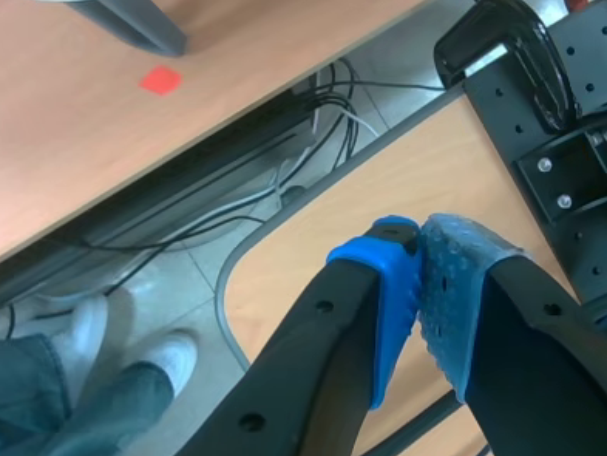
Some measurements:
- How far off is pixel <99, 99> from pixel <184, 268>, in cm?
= 78.7
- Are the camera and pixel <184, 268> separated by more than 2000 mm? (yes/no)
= no
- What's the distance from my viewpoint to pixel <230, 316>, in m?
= 0.451
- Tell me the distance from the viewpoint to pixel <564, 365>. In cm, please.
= 7.8
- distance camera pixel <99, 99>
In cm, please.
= 45.9
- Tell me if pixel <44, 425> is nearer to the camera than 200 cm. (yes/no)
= yes
